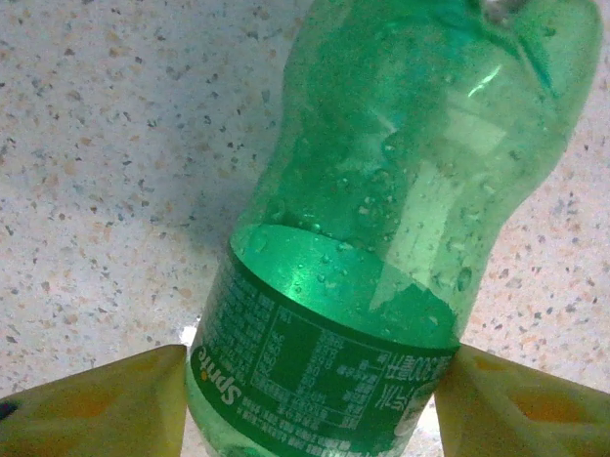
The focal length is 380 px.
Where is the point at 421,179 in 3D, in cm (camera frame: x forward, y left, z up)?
(8.1, -2.5, 1.1)

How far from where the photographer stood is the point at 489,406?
0.064 meters

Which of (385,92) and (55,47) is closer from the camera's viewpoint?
(385,92)

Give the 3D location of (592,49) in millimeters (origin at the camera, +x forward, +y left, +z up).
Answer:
(113, -87, 54)

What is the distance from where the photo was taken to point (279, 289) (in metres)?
0.073

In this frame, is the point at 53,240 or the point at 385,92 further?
the point at 53,240

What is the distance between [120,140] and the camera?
0.117 metres

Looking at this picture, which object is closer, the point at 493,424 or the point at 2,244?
the point at 493,424

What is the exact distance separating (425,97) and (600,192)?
0.087 m

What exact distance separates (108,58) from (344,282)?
0.097 m

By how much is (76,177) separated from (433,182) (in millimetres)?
106

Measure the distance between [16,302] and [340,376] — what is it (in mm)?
119

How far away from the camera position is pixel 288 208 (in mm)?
80

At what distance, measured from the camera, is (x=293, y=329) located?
0.238ft

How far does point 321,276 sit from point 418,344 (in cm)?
2.5

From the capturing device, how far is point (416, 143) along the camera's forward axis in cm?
8.2

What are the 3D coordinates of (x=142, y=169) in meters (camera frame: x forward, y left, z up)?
(0.119, 0.051, 0.019)

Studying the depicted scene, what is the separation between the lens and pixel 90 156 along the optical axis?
4.64 inches

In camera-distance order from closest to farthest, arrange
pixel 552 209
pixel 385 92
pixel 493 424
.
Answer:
pixel 493 424 < pixel 385 92 < pixel 552 209

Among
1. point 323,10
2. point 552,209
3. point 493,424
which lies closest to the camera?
point 493,424

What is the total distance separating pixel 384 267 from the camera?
0.249 feet

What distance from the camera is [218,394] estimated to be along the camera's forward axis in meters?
0.079

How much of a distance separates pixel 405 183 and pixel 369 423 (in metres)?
0.050
